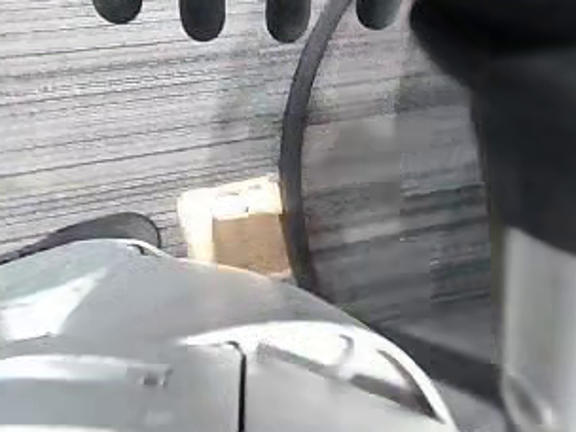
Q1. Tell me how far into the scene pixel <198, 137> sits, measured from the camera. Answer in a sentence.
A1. The estimated depth of pixel <198, 137> from the camera is 54cm.

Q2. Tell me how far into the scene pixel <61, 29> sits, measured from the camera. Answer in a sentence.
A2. The estimated depth of pixel <61, 29> from the camera is 51cm.

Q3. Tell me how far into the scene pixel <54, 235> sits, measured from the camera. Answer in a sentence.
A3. The estimated depth of pixel <54, 235> from the camera is 51cm.

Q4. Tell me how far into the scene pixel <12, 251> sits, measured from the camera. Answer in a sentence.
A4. The estimated depth of pixel <12, 251> from the camera is 50cm.

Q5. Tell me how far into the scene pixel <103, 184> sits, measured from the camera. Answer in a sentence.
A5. The estimated depth of pixel <103, 184> from the camera is 52cm.

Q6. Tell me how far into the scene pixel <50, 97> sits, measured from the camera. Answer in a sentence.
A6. The estimated depth of pixel <50, 97> from the camera is 51cm.

